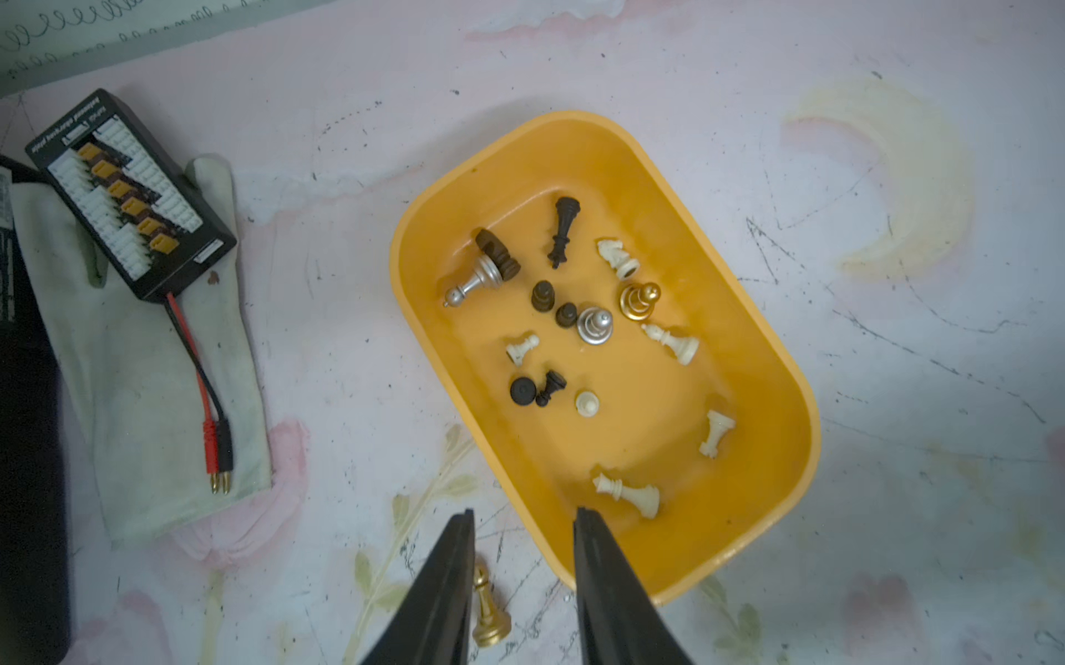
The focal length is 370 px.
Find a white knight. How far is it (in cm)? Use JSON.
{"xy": [617, 260], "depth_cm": 26.4}
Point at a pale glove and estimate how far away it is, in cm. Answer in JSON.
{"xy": [143, 373], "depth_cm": 25.5}
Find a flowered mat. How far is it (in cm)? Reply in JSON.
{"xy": [923, 402], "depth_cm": 25.9}
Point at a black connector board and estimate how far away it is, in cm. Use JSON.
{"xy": [133, 191], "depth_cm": 26.0}
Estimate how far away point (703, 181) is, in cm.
28.3
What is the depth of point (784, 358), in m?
0.20
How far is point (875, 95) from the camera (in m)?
0.29
